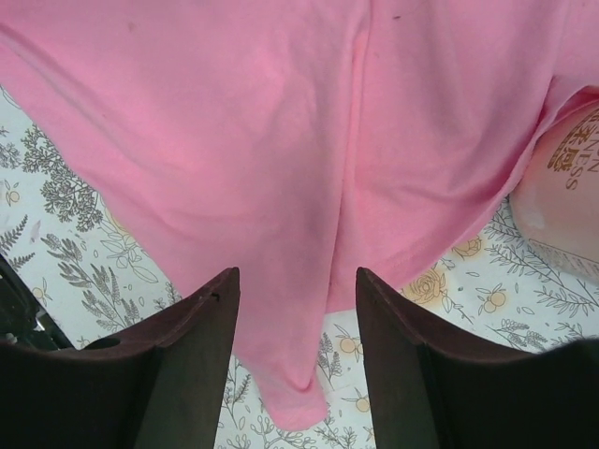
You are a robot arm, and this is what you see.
Based on this photo, what's the distance between the spot at pixel column 350, row 210 and the spot at pixel column 449, row 429? Reply in plain English. The 3D distance between the spot at pixel column 350, row 210 and the spot at pixel column 449, row 429 comes to 17.7 centimetres.
Based on this photo, what's the distance between the spot at pixel column 22, row 39 and the spot at pixel column 342, row 189? Reply in plain English. The 3D distance between the spot at pixel column 22, row 39 and the spot at pixel column 342, row 189 comes to 23.3 centimetres.
Based on this photo, what's the distance between the spot at pixel column 547, row 325 and the spot at pixel column 343, row 174? Reply in plain English. The 3D distance between the spot at pixel column 547, row 325 and the spot at pixel column 343, row 174 comes to 17.3 centimetres.
